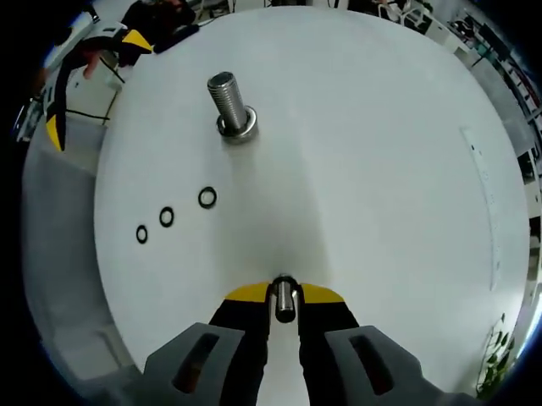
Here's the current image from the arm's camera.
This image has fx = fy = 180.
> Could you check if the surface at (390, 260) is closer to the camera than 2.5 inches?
no
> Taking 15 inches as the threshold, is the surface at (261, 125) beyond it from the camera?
no
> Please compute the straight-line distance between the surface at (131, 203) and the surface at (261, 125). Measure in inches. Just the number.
6.2
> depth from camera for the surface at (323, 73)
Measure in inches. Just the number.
6.6
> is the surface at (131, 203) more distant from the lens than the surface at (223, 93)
yes
